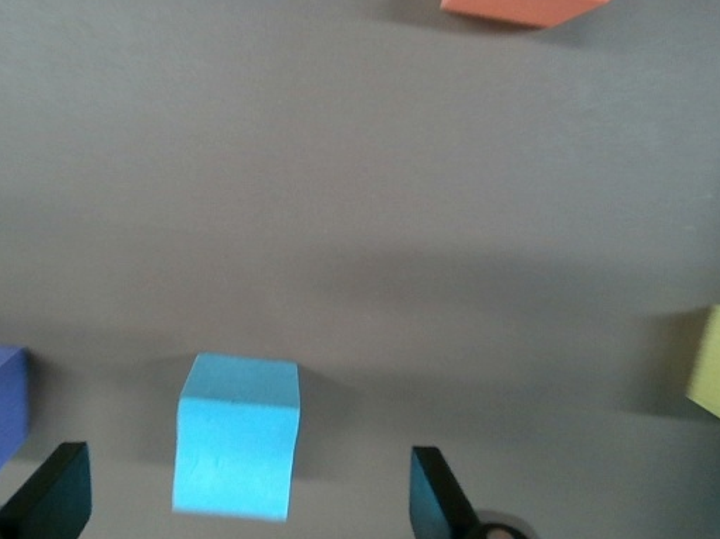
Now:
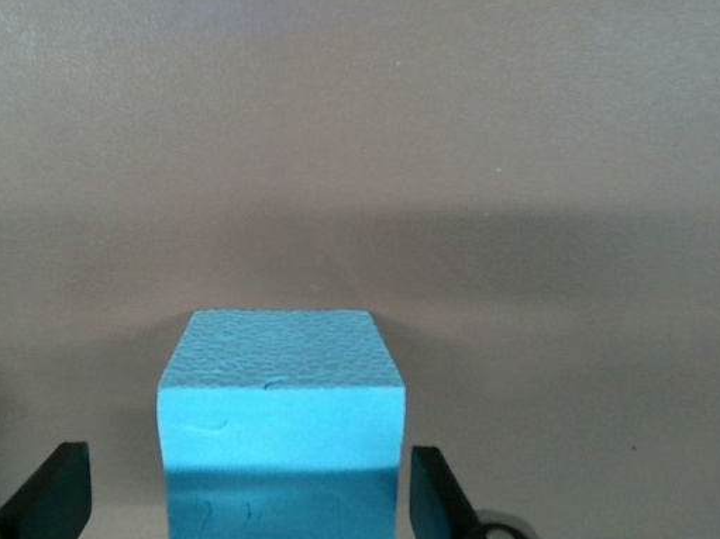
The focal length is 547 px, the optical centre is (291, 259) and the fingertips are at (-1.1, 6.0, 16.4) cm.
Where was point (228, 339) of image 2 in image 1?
[216, 373]
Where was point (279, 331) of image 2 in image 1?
[244, 370]
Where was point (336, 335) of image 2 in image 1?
[274, 376]
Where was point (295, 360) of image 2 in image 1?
[249, 389]
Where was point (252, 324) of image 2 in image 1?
[230, 364]
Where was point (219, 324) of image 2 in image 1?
[212, 363]
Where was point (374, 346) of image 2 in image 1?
[292, 385]
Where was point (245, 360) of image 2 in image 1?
[223, 386]
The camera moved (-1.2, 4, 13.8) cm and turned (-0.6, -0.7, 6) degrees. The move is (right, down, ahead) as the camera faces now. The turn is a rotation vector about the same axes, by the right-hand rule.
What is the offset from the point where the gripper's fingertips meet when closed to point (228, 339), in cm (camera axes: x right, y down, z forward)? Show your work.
Match in image 1: (216, 373)
Lens distortion: small
Corrected for the turn = (216, 373) rotated by (0.6, 0.7, -6) degrees = (235, 374)
Parallax in y = 374 − 339 = 35 px
Pixels from centre = 374 − 259 = 115 px
Depth = (focal length × move down − pixels from centre × move ahead) / parallax = (547 × 4 − 115 × 13.8) / 35 = (2188 − 1587) / 35 = 601 / 35 = 17.2 cm
Right of the camera = (x − centre x) × depth / focal length = (228 − 291) × 17.2 / 547 = -2.0 cm
Down from the camera = (y − centre y) × depth / focal length = (339 − 259) × 17.2 / 547 = 2.5 cm
Offset = (right, down, depth) − fingertips = (-2.0, 2.5, 17.2) − (-1.1, 6.0, 16.4) = (-0.9, -3.5, 0.8) cm
Would closing now pinch that exact spot? no
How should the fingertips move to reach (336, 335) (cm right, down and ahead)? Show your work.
Match in image 1: (274, 376)
Lens distortion: small
Corrected for the turn = (274, 376) rotated by (0.6, 0.7, -6) degrees = (293, 371)
Parallax in x = 293 − 336 = -43 px
Pixels from centre = 293 − 291 = 2 px
Depth = (focal length × move right − pixels from centre × move ahead) / parallax = (547 × (-1.2) − 2 × 13.8) / (-43) = (-656.4 − 27.6) / (-43) = -684 / (-43) = 15.9 cm
Right of the camera = (x − centre x) × depth / focal length = (336 − 291) × 15.9 / 547 = 1.3 cm
Down from the camera = (y − centre y) × depth / focal length = (335 − 259) × 15.9 / 547 = 2.2 cm
Offset = (right, down, depth) − fingertips = (1.3, 2.2, 15.9) − (-1.1, 6.0, 16.4) = (2.4, -3.8, -0.5) cm
Would closing now pinch that exact spot? no
